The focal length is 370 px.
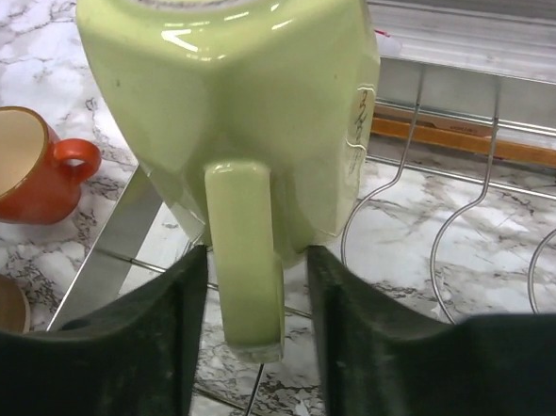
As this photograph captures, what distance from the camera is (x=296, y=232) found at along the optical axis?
0.383 feet

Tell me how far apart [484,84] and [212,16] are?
0.16 m

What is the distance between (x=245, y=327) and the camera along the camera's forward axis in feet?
0.32

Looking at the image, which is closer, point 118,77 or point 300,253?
point 118,77

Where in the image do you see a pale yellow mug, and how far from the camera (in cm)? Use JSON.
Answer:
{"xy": [236, 82], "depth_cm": 6.9}

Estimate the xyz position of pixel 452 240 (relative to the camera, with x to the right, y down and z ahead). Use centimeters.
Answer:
(9.9, 1.8, 21.0)

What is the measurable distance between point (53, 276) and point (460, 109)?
24.8 centimetres

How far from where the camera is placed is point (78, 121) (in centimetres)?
27.2

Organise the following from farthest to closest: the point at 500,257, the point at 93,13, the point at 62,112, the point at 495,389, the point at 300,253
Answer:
the point at 62,112 → the point at 500,257 → the point at 300,253 → the point at 93,13 → the point at 495,389

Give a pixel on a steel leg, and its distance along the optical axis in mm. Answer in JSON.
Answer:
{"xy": [113, 251], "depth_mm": 153}

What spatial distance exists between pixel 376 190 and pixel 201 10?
17.9 cm

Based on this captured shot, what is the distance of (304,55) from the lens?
2.76 inches

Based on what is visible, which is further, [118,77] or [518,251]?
[518,251]

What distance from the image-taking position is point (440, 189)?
224 millimetres

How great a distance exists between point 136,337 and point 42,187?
0.17 metres

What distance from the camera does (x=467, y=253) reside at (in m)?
0.21

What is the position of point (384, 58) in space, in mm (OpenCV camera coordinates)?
(54, -77, 189)

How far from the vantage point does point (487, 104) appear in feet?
0.60

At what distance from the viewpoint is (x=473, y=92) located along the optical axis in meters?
0.18
